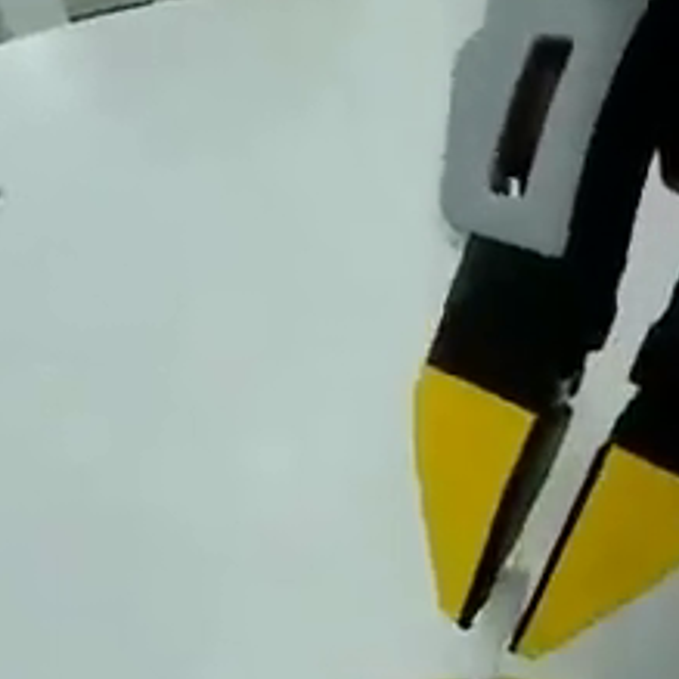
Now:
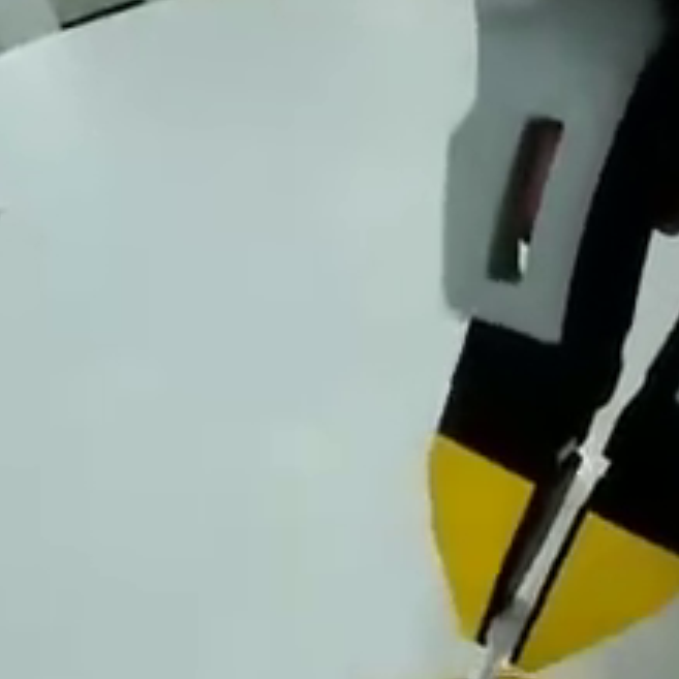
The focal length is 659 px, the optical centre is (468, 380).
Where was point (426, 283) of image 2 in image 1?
[427, 284]
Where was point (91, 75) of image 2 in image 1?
[100, 66]
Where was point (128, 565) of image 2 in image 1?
[108, 544]
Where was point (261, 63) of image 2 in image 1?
[273, 64]
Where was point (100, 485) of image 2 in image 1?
[85, 462]
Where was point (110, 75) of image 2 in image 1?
[120, 67]
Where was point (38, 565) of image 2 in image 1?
[15, 540]
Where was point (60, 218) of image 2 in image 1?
[62, 200]
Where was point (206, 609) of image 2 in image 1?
[186, 592]
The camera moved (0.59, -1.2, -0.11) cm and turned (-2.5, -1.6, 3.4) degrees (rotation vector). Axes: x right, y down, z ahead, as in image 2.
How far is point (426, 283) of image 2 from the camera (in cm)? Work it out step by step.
In image 1: (427, 284)
Lens distortion: small
Without the rotation = (427, 284) rotated by (2.5, 1.6, -3.4) degrees = (439, 257)
Disparity in y = 257 - 283 = -26 px
Pixels from centre = 257 - 380 = -123 px
Depth = (focal length × move down - pixels from centre × move ahead) / disparity = (659 × (-1.2) - (-123) × (-0.11)) / (-26) = (-790.8 - 13.53) / (-26) = -804.33 / (-26) = 30.9 cm
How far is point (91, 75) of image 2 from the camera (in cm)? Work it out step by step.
In image 1: (100, 66)
Lens distortion: too large to triangulate
Estimated depth ≈ 56.2 cm
